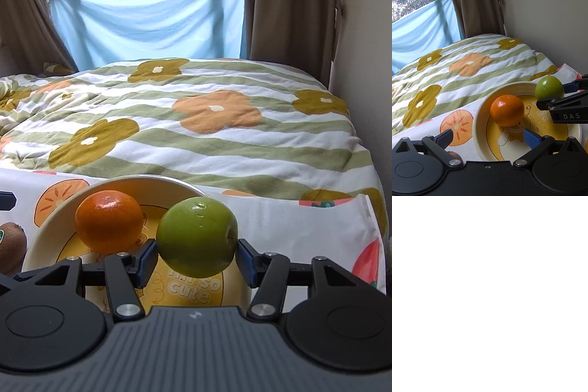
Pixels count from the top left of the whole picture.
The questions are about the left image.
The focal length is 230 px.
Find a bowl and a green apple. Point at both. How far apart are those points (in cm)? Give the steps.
Bowl: at (46, 227), depth: about 19.1 cm
Green apple: at (196, 236), depth: about 11.9 cm
Difference in the image plane: about 14.8 cm
Depth difference = 19.1 - 11.9 = 7.2 cm
Straight-line distance = sqrt(difference in the image plane^2 + depth difference^2) = sqrt(14.8^2 + 7.2^2) = 16.5 cm
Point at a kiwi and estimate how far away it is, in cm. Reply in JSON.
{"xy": [7, 246], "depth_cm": 17.8}
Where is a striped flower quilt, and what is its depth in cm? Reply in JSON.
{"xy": [192, 122], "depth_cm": 65.8}
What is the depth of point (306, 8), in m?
0.80
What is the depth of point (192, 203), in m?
0.13
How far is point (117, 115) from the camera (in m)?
0.71
